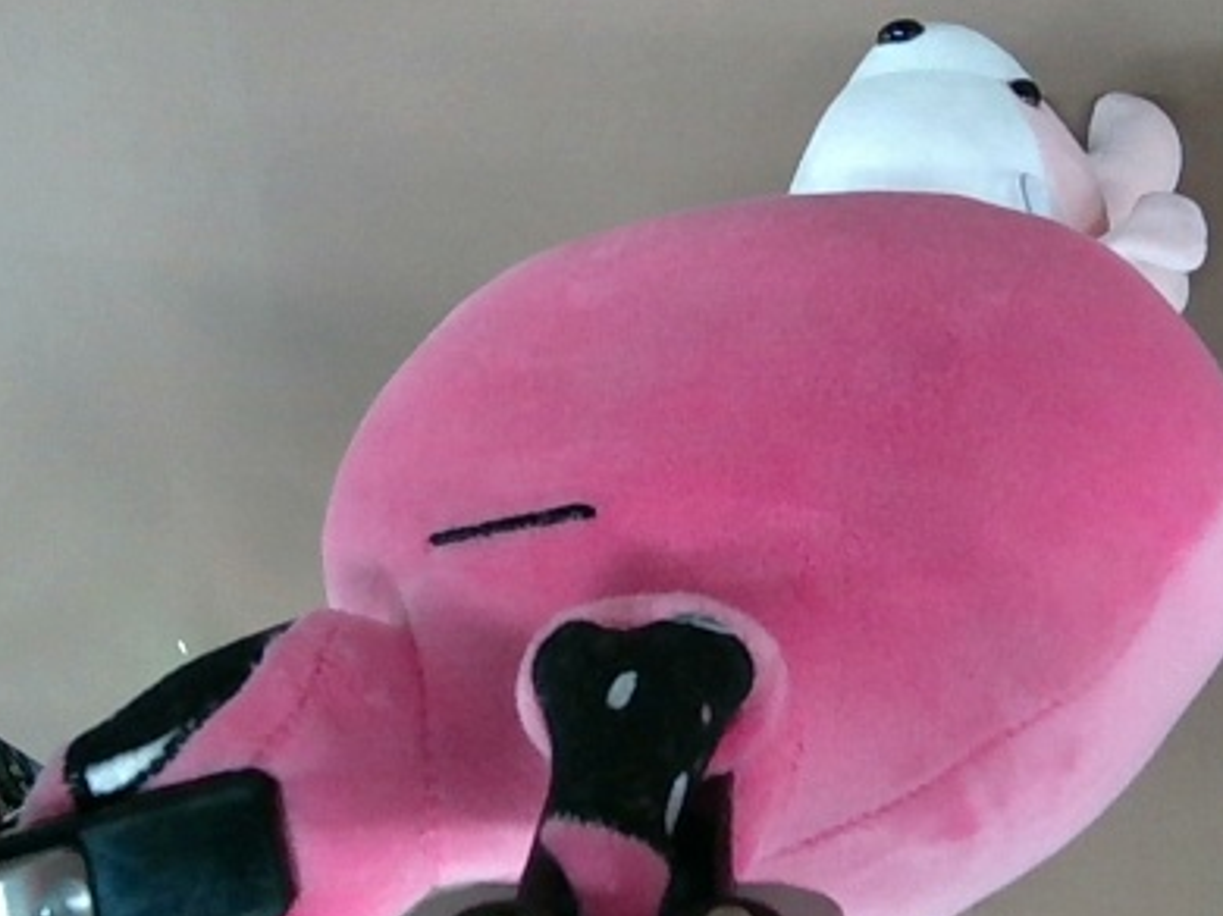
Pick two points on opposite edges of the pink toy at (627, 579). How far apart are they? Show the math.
Actual size ≈ 13.3 cm
Edges: (397, 377), (984, 892)
Size in the image = √((984 − 397)² + (892 − 377)²) = 781 px
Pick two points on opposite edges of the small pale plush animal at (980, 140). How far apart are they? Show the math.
Actual size ≈ 11.3 cm
Edges: (838, 97), (1195, 206)
Size in the image = √((1195 − 838)² + (206 − 97)²) = 373 px
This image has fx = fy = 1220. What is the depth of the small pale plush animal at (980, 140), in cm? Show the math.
Depth = focal length × actual size ÷ size in the image = 1220 × 11.3 ÷ 373 = 37.0 cm
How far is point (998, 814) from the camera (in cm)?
17.6
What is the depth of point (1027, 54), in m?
0.489
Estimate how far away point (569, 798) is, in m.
0.136
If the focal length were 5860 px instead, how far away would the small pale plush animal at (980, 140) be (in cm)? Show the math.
Depth = focal length × actual size ÷ size in the image = 5860 × 11.3 ÷ 373 = 177.5 cm
